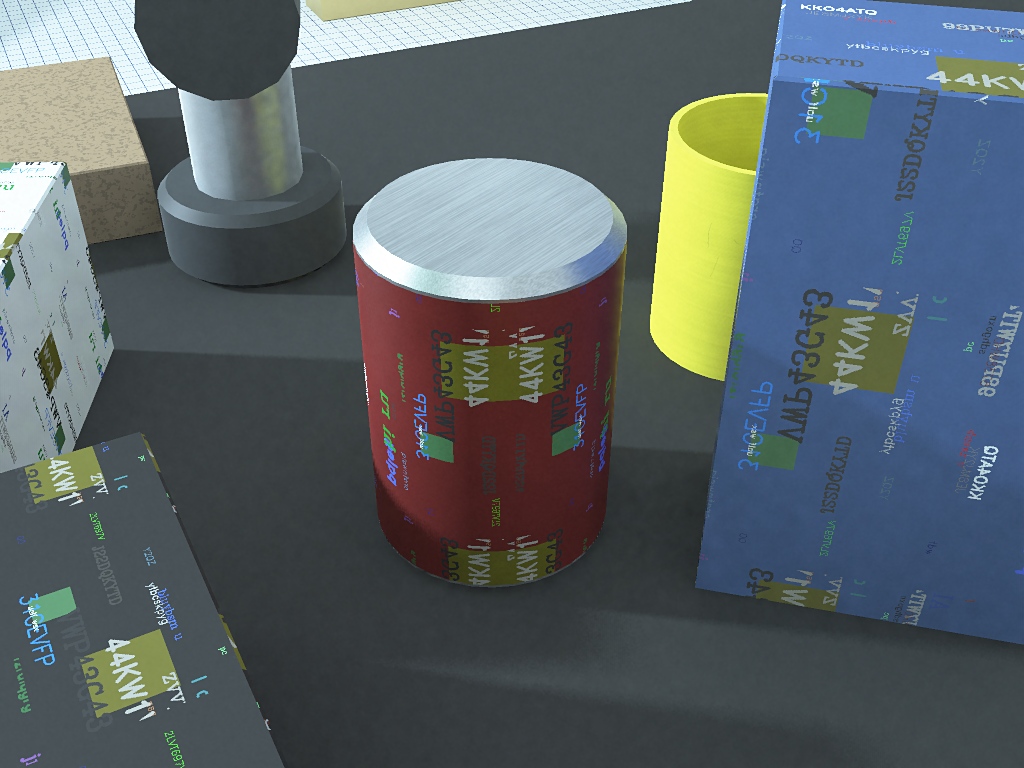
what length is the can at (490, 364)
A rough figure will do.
126 millimeters.
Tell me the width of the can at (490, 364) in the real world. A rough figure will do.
70 millimeters.
